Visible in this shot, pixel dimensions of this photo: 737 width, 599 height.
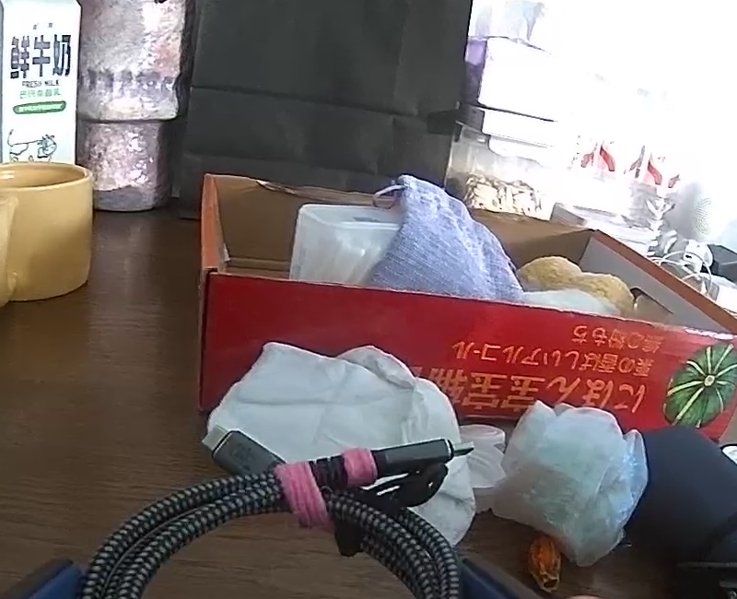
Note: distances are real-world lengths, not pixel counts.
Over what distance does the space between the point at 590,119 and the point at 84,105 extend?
0.550 meters

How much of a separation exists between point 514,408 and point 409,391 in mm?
90

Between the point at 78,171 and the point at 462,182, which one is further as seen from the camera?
the point at 462,182

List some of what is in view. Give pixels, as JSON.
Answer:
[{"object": "coiled braided cable", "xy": [183, 513]}]

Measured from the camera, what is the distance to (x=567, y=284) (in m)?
0.461

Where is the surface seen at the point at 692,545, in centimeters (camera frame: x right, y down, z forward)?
(13.5, 9.3, 24.5)

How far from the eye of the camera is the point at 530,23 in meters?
0.632

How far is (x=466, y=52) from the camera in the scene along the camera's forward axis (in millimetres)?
643

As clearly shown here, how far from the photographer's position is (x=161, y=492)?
256mm

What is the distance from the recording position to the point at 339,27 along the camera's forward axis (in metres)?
0.621

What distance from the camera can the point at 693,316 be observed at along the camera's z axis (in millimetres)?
439

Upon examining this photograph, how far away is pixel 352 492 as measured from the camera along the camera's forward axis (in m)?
0.158

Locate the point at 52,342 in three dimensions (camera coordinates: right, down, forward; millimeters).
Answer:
(-179, 21, 363)

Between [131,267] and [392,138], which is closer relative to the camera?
[131,267]

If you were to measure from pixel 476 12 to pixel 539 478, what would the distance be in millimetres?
623

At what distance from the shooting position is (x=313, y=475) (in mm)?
159

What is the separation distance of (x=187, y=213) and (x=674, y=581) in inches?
21.44
